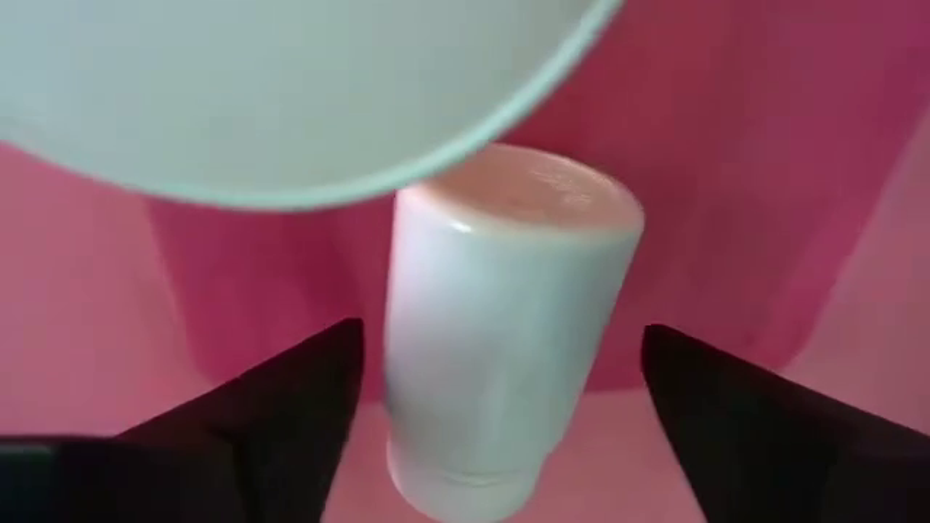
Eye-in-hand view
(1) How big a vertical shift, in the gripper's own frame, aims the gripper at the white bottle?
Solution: 2.0 cm up
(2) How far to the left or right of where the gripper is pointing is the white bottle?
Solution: 0.3 cm to the left
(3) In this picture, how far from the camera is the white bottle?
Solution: 7.8 cm
